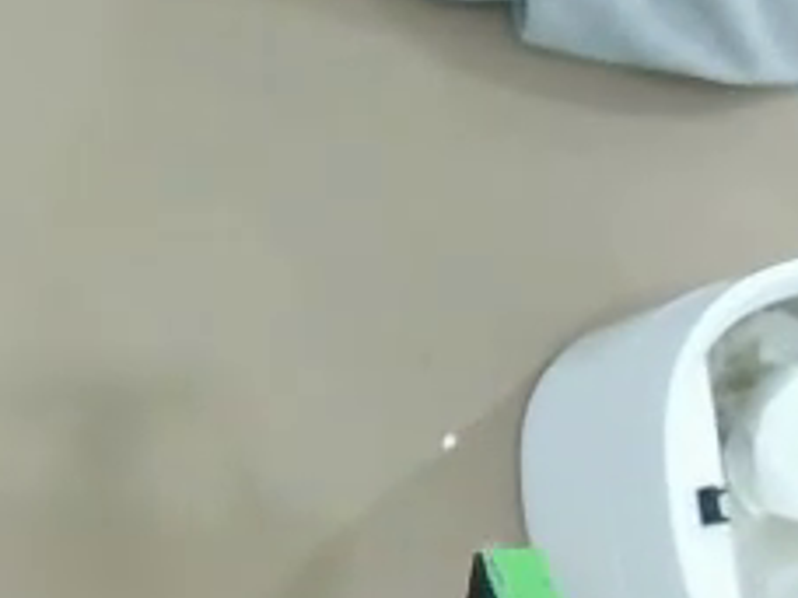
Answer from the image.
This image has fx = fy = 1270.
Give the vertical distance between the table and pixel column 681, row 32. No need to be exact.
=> Its height is 3cm.
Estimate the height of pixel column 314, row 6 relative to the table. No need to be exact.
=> It's 0cm up.
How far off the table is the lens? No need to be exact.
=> The camera is at 47cm.
